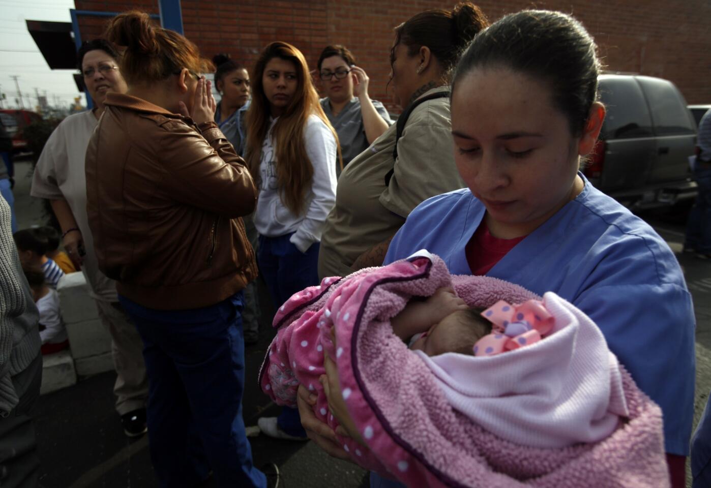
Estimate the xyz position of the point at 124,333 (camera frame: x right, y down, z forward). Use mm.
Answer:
(-1627, 630, 3084)

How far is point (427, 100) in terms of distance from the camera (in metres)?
1.84

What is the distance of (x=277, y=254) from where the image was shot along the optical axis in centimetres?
299

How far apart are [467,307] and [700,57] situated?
52.0 ft

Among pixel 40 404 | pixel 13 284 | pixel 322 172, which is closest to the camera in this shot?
pixel 13 284

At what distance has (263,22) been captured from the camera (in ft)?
24.7

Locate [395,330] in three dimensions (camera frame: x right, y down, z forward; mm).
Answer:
(103, 221, 1115)

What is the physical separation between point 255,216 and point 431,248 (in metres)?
1.98

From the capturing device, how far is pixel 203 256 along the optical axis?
2.02m

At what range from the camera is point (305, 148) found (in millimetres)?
2854

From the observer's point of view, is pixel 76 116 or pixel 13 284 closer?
pixel 13 284

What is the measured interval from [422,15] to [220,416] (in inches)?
85.5

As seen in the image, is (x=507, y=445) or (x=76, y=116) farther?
(x=76, y=116)

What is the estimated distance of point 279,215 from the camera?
2.94 meters

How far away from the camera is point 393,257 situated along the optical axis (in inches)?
60.8

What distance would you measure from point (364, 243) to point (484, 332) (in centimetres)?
109

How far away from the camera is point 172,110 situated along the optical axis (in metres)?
2.10

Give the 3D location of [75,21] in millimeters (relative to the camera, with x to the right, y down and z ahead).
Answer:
(-3665, -2912, 5723)

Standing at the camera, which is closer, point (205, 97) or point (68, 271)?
point (205, 97)

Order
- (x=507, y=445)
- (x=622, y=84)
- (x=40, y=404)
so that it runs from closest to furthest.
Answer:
(x=507, y=445)
(x=40, y=404)
(x=622, y=84)

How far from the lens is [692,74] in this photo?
40.8 feet

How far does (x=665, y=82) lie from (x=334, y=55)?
17.7 ft

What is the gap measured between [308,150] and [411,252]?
1.60m
